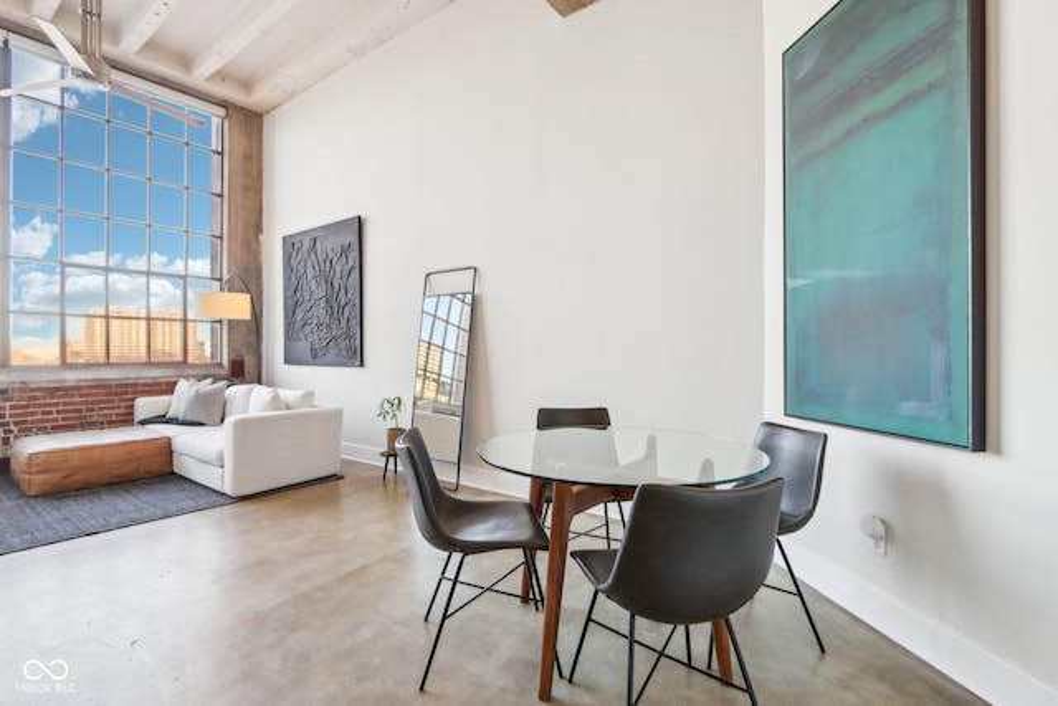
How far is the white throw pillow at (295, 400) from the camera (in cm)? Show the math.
Endpoints: (279, 396), (315, 396)
Physical size ≈ 32.1 cm
Apparent size = 315 − 279 = 36 px
Focal length ≈ 500 px
Depth = focal length × physical size ÷ apparent size = 500 × 32.1 ÷ 36 = 445.8 cm
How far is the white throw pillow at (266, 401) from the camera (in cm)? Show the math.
Endpoints: (247, 406), (285, 406)
Physical size ≈ 33.0 cm
Apparent size = 285 − 247 = 38 px
Depth = focal length × physical size ÷ apparent size = 500 × 33.0 ÷ 38 = 434.2 cm
